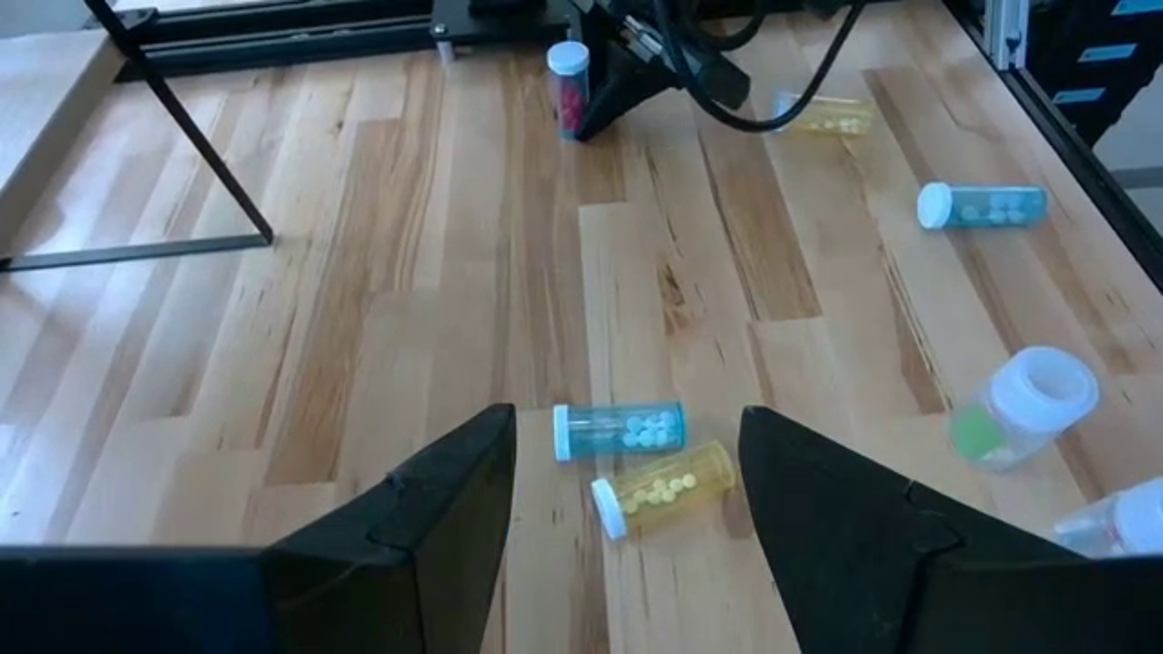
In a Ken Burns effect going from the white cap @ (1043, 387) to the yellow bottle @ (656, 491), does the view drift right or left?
left
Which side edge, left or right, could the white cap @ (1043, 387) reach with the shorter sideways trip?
right
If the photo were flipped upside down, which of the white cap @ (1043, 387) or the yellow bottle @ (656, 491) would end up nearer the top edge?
the yellow bottle
